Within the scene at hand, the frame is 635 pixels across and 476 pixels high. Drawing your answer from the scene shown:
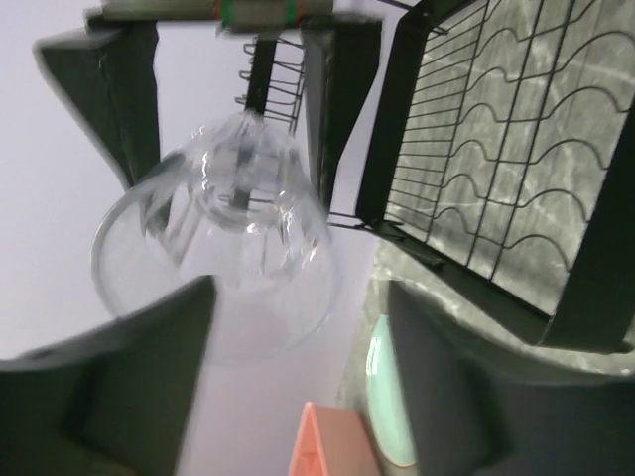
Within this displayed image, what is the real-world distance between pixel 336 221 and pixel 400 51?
27.4cm

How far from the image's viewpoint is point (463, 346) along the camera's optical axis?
0.273ft

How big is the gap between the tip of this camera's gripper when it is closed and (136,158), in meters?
0.083

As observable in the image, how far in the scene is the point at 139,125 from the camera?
0.155 metres

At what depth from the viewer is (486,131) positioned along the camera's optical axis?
0.409m

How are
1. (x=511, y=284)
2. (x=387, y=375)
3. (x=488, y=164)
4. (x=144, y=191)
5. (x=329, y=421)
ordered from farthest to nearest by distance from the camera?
(x=329, y=421), (x=387, y=375), (x=488, y=164), (x=511, y=284), (x=144, y=191)

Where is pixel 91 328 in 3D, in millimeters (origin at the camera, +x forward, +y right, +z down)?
(636, -370, 146)

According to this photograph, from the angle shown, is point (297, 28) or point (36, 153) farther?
point (36, 153)

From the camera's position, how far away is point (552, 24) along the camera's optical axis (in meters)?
0.338

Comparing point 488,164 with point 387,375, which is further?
point 387,375

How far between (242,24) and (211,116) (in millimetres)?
475

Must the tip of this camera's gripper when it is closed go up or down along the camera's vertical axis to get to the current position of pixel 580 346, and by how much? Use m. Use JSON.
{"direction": "down", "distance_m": 0.042}

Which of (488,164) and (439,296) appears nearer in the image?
(488,164)

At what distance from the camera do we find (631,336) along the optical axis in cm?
23.3

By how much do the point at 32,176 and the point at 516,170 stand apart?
632 millimetres

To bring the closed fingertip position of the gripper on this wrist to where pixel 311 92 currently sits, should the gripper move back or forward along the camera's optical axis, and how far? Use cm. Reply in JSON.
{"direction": "forward", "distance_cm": 2.5}

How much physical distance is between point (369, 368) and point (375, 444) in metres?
0.108

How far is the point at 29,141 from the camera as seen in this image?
0.546 m

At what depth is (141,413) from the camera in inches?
3.38

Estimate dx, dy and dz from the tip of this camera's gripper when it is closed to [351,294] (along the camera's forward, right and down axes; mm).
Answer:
(553, 70, 79)

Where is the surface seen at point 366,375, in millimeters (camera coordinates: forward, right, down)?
(630, 82, 219)

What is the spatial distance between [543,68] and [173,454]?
39.7 cm

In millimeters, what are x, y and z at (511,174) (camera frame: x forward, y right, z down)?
(362, 183, -62)

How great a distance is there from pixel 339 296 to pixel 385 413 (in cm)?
23.5

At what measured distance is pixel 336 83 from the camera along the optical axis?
14.9cm

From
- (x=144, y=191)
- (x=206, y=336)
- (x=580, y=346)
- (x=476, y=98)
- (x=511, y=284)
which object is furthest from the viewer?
(x=476, y=98)

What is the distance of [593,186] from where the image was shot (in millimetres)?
275
